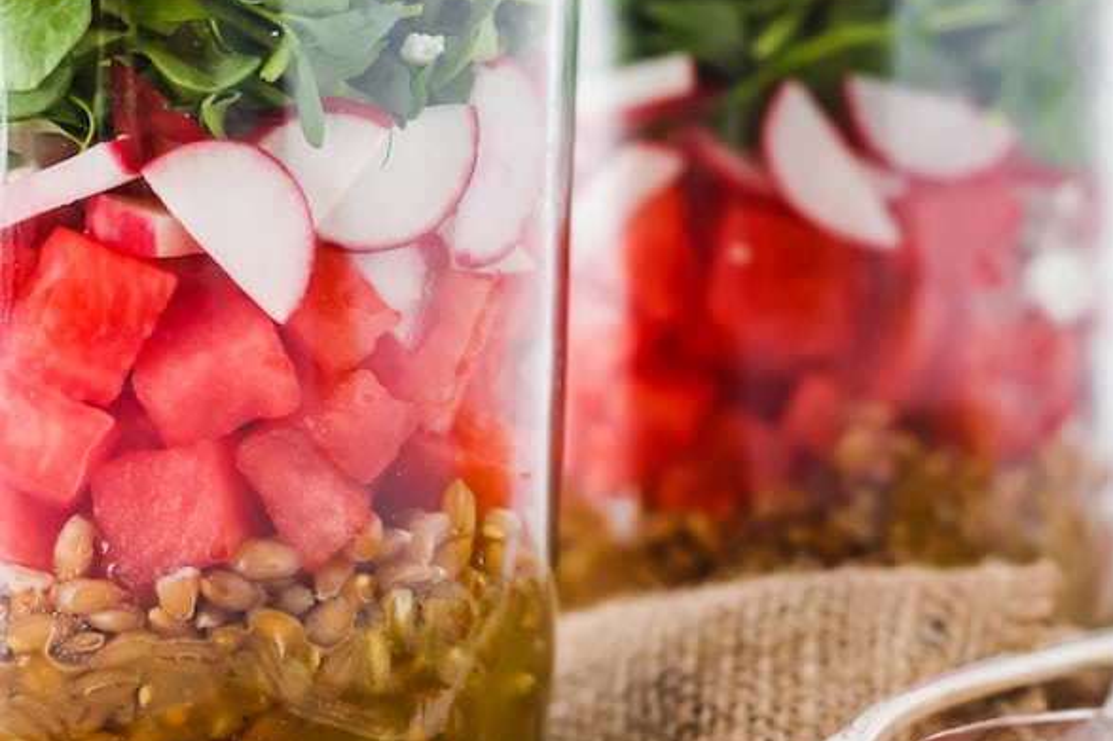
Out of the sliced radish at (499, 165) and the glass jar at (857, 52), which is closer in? sliced radish
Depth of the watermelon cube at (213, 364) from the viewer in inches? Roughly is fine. 17
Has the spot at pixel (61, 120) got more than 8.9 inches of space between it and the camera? yes
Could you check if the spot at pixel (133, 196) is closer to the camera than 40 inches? yes
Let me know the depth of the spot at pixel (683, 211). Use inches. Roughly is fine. 22
